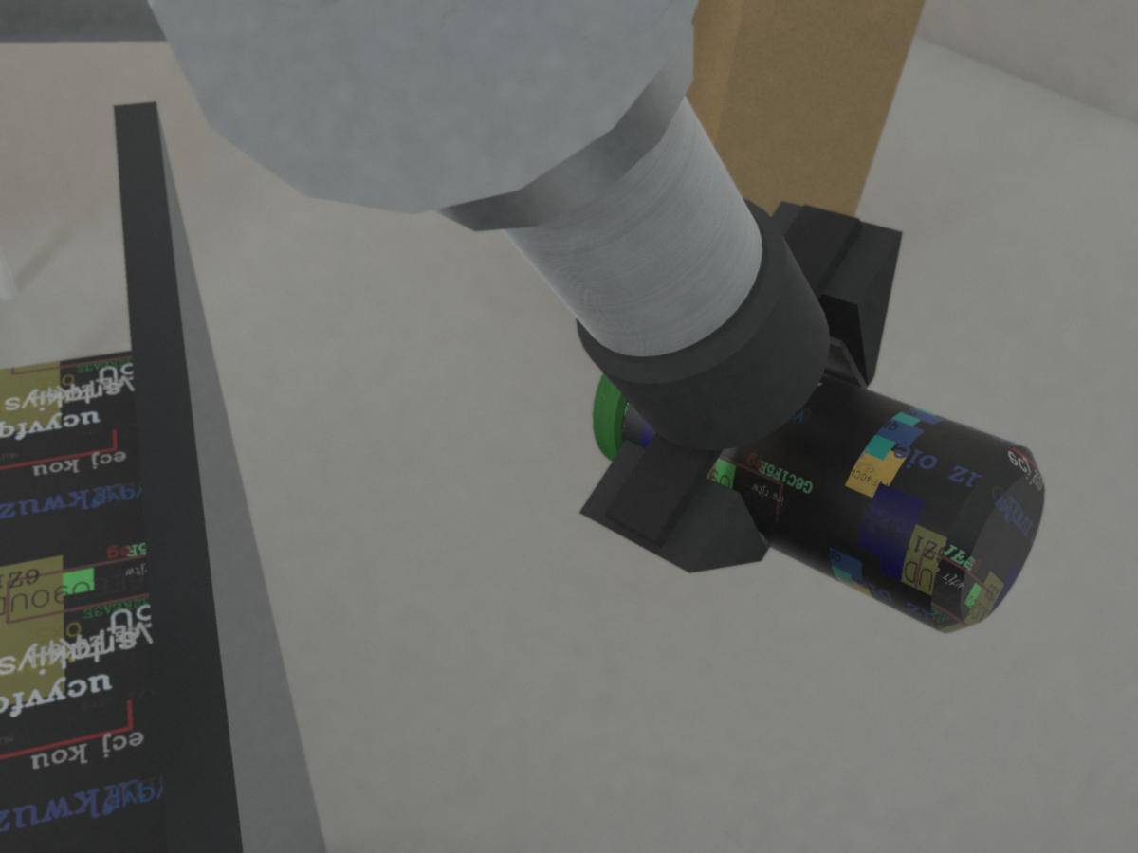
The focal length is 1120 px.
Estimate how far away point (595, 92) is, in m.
0.197
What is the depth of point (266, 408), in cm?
167.8
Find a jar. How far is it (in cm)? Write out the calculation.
Pixel: (878, 498)
Edge pixels: (835, 579), (921, 408)
Size in the image = √((921 - 835)² + (579 - 408)²) = 191 px
Physical size ≈ 6.1 cm
Depth = focal length × physical size / size in the image = 1120 × 6.1 / 191 = 35.8 cm
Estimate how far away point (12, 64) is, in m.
2.226
